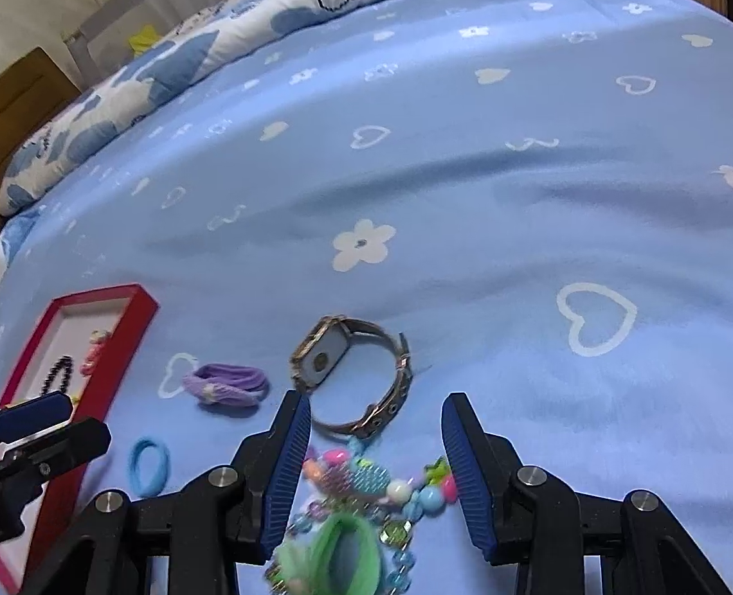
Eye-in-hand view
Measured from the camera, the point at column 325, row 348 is 197 mm away.
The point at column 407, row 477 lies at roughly 148 mm from the camera.
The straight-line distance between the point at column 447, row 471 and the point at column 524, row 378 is 50 mm.
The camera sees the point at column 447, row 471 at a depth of 139 mm.
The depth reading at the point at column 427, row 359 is 181 mm.
